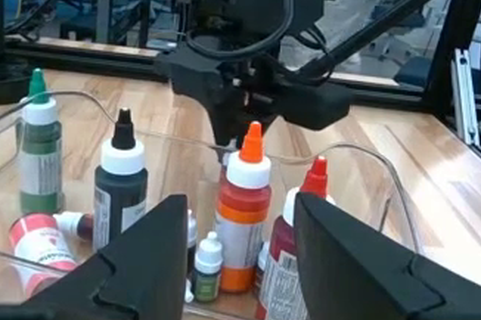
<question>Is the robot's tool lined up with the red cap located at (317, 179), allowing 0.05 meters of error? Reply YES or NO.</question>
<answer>NO.</answer>
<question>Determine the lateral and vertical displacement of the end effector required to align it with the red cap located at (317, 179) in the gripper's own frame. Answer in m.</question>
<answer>Right: 0.055 meters, down: 0.060 meters.</answer>
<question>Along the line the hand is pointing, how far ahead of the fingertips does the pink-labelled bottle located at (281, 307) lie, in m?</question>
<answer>Approximately 0.145 meters.</answer>
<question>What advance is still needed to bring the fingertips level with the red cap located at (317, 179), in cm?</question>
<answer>Approximately 14.8 centimeters.</answer>
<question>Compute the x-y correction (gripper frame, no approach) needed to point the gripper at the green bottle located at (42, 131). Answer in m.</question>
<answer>Left: 0.133 meters, down: 0.066 meters.</answer>
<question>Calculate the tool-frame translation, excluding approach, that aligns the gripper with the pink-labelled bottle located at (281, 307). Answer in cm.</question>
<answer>Right: 3.8 centimeters, down: 14.6 centimeters.</answer>
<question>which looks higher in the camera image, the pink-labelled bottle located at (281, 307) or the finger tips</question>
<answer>The finger tips.</answer>
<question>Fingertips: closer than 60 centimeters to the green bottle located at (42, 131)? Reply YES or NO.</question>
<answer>YES.</answer>
